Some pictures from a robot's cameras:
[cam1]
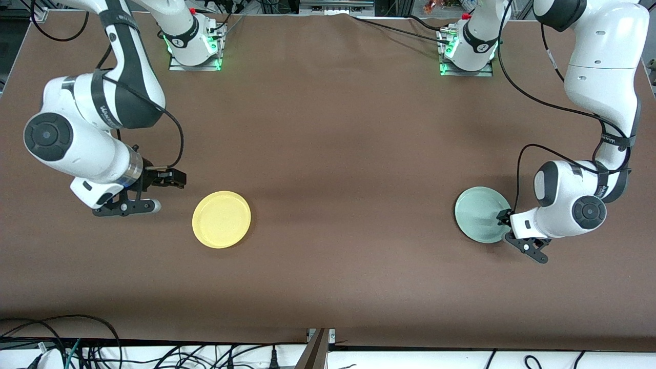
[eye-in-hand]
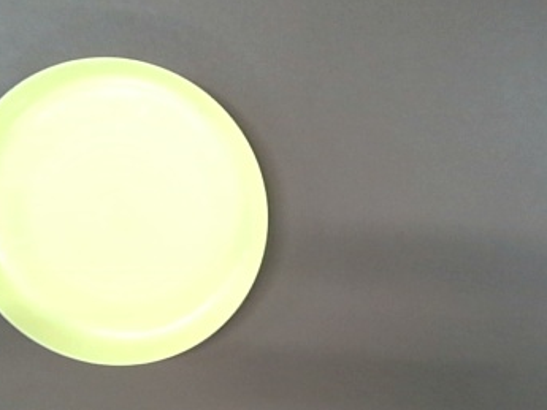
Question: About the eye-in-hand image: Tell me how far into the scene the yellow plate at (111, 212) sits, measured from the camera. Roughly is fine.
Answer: Around 37 cm

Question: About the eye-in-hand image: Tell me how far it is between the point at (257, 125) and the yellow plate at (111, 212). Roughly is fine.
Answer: Around 10 cm

